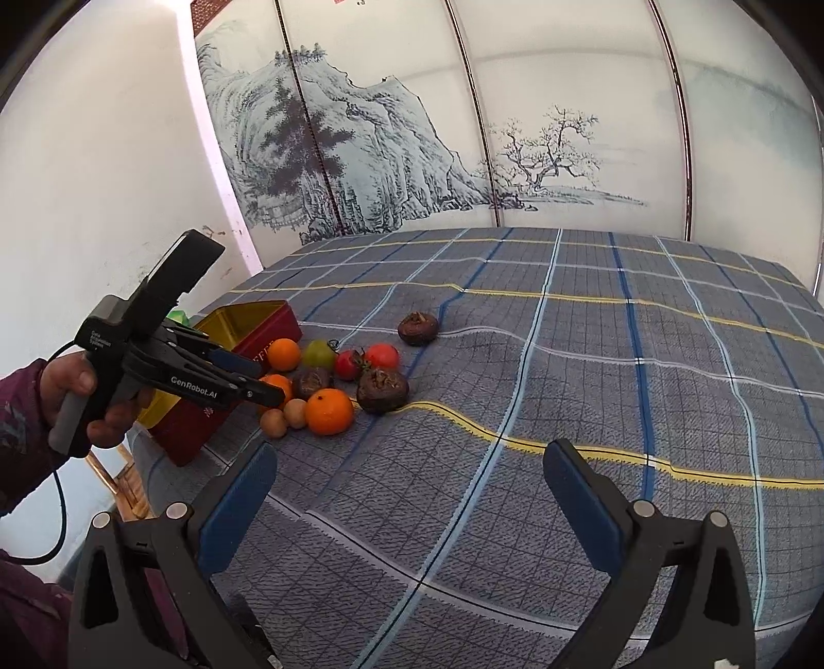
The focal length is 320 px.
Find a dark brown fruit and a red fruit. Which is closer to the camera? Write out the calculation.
Dark brown fruit: at (381, 389), depth ≈ 24.5 cm
Red fruit: at (384, 356), depth ≈ 27.9 cm
Comparison: 24.5 < 27.9
Closer: dark brown fruit
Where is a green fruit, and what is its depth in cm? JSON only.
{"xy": [319, 354], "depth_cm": 29.4}
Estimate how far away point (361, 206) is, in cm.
88.5
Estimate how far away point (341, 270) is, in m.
0.592
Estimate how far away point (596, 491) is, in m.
0.066
